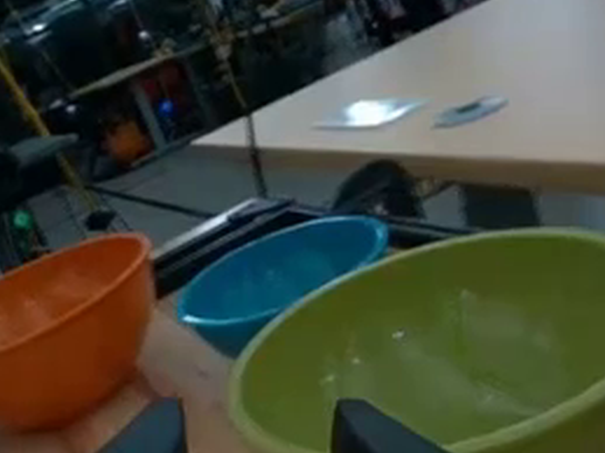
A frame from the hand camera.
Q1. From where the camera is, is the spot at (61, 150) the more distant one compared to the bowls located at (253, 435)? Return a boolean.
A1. True

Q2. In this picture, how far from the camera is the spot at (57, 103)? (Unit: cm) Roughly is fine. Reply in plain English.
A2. The distance between the lens and the spot at (57, 103) is 457 cm.

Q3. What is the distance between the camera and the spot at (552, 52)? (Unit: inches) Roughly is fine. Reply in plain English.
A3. The depth of the spot at (552, 52) is 39 in.

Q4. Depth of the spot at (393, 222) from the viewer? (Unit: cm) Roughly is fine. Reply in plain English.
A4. The distance between the lens and the spot at (393, 222) is 69 cm.

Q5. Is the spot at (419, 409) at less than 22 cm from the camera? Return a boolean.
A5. False

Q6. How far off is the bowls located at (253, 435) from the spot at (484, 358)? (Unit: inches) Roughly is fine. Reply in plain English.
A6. The estimated distance from the bowls located at (253, 435) to the spot at (484, 358) is 5 in.

